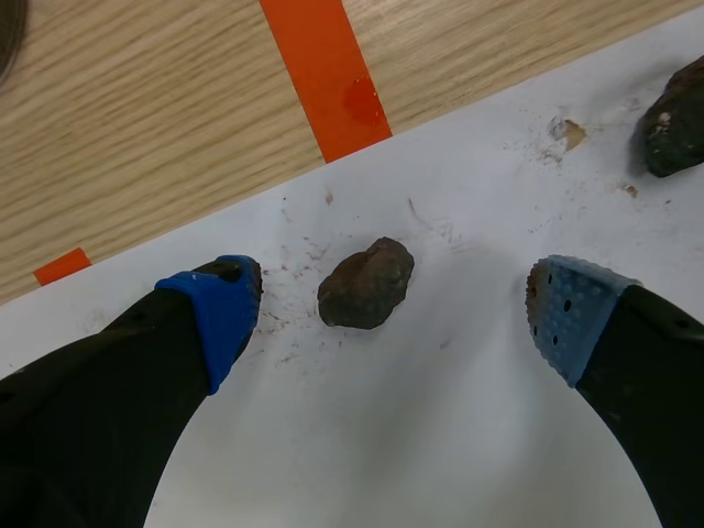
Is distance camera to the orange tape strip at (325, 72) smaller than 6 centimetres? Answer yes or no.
no
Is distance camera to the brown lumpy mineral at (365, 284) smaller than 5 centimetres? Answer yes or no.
no
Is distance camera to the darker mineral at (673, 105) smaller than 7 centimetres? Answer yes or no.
no
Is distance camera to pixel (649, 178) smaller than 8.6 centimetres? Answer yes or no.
no
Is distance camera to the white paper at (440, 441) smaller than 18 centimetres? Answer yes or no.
yes
